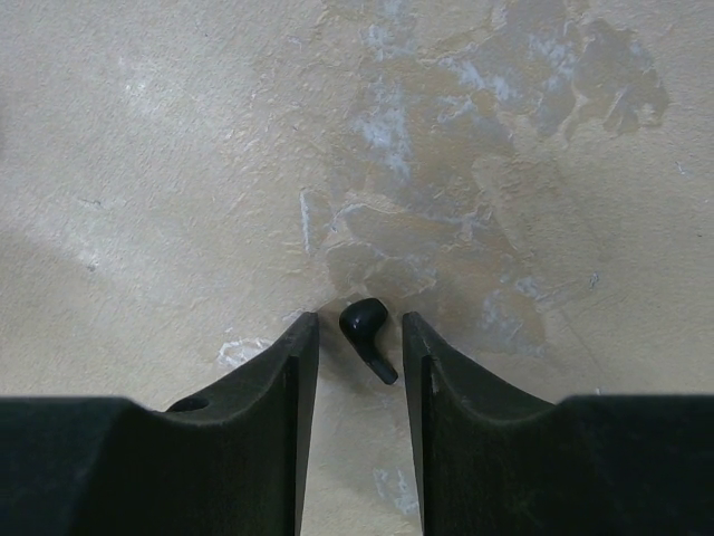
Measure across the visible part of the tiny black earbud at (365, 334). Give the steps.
Real size: about 2.6 cm
Edges: (360, 299), (371, 370)
Size in the image = sqrt((371 - 360)^2 + (370 - 299)^2) = 72 px
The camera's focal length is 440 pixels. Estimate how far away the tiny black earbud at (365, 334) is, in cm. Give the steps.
Distance = focal length * real size / size in the image = 440 * 2.6 / 72 = 15.9 cm
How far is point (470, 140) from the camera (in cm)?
14.0
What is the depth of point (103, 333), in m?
0.154
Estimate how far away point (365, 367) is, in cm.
15.8
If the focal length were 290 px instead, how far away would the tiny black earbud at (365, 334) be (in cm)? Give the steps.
Distance = focal length * real size / size in the image = 290 * 2.6 / 72 = 10.5 cm
